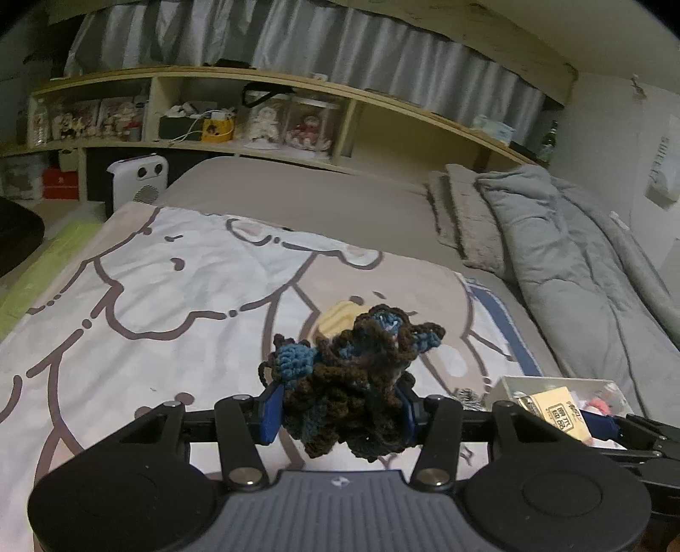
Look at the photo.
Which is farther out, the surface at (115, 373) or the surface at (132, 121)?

the surface at (132, 121)

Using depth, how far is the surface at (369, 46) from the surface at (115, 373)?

~54.6 inches

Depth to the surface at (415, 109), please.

~34.7 inches

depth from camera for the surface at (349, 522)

~1.9 inches

